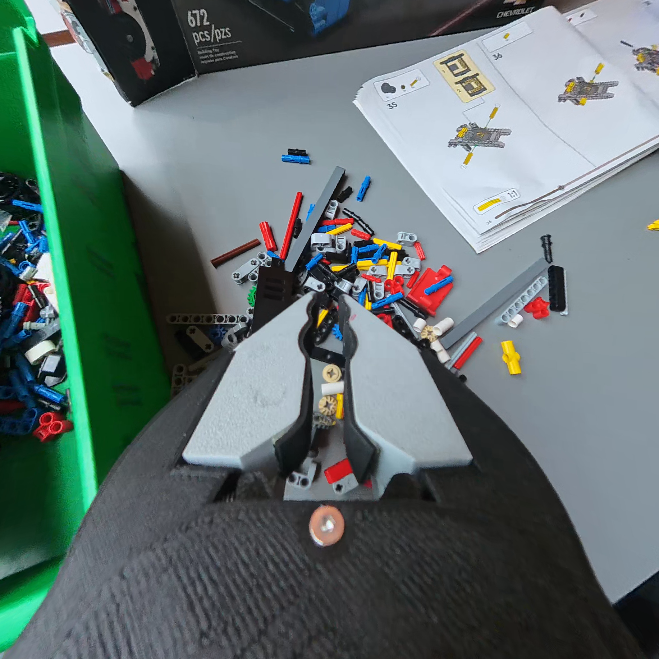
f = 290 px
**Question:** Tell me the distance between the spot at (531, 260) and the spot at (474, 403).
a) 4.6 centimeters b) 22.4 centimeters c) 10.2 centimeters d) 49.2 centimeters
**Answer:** b) 22.4 centimeters

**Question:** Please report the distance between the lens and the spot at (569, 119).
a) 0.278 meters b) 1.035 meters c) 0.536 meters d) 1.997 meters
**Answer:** a) 0.278 meters

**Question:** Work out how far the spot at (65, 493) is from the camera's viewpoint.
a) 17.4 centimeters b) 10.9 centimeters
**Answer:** a) 17.4 centimeters

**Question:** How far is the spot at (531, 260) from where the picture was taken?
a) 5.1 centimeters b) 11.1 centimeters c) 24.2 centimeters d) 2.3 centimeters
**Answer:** c) 24.2 centimeters

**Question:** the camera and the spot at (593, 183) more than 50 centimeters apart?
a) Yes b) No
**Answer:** b) No

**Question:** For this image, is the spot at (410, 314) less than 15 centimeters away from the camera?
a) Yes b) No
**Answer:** b) No

